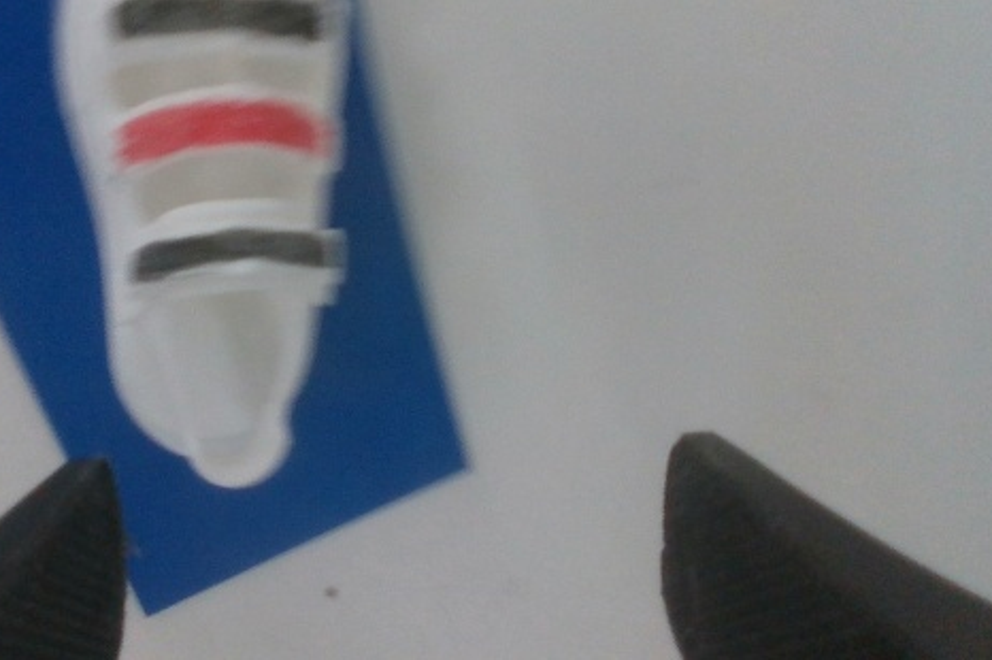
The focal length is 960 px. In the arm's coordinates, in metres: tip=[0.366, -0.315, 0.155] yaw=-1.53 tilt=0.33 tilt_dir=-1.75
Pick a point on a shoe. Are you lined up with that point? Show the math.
Shoe: pixel (218, 162)
Going straight down, the gripper lands at: (246, 247)
Error right in the image ≈ -0.003 m
Error up in the image ≈ 0.017 m
Image right, in the arm's axes = (cos(yaw), sin(yaw)) = (cos(-1.53), sin(-1.53)) = (0.041, -0.999)
Image up, in the arm's axes = (-sin(yaw), cos(yaw)) = (0.999, 0.041)
Move = error right × image right + error up × image up = -0.003 × (0.041, -0.999) + 0.017 × (0.999, 0.041) = (0.017, 0.004) m
Target = tip + move = (0.366, -0.315) + (0.017, 0.004) = (0.383, -0.311) m
Distance to move = √(0.017² + 0.004²) = 0.017 m
Lined up (within 0.02 m)? 0.017 < 0.02, so yes
